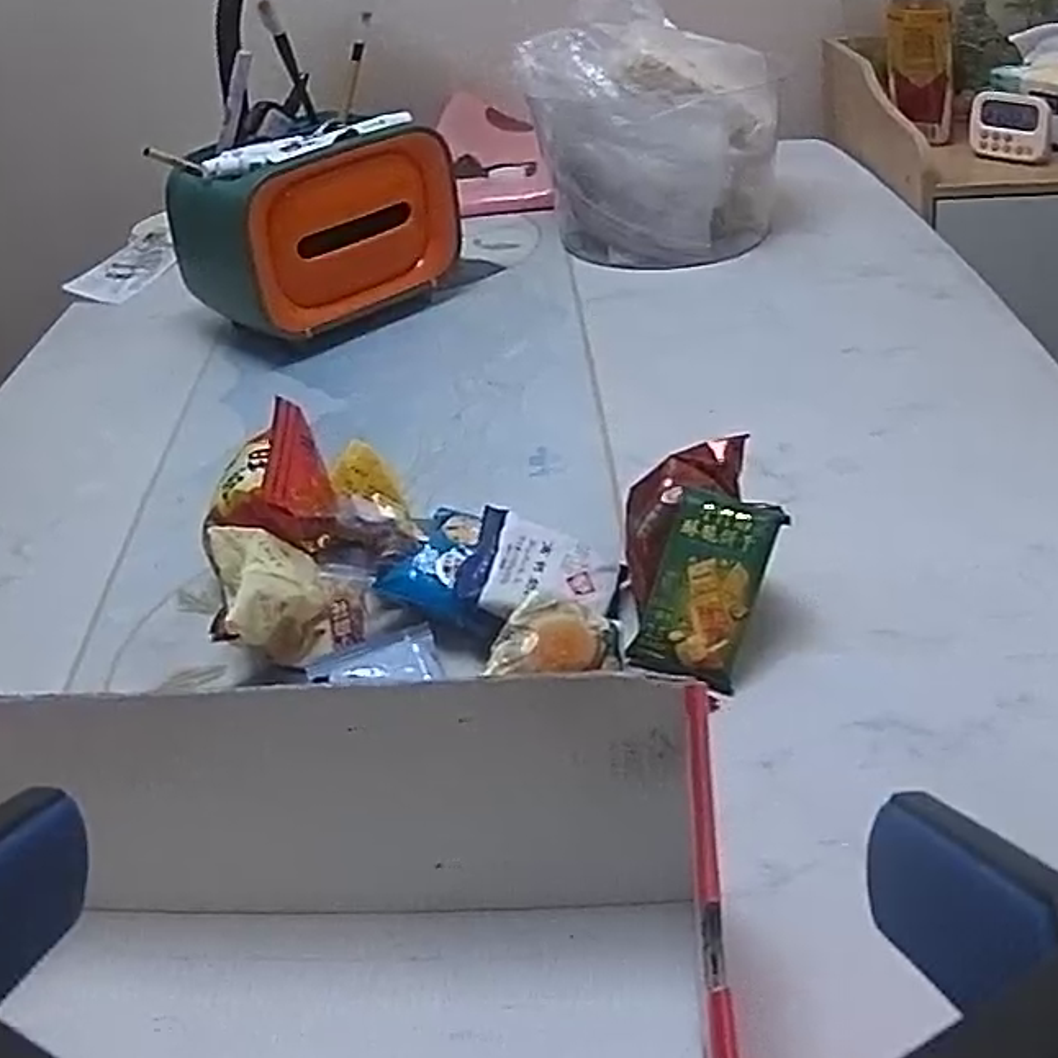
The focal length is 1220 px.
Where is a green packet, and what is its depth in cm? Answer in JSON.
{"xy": [703, 588], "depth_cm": 54.0}
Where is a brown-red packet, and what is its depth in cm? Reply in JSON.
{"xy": [713, 470], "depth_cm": 59.9}
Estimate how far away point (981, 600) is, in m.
0.564
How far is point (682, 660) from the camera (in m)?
0.539
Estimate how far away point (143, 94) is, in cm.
130.0
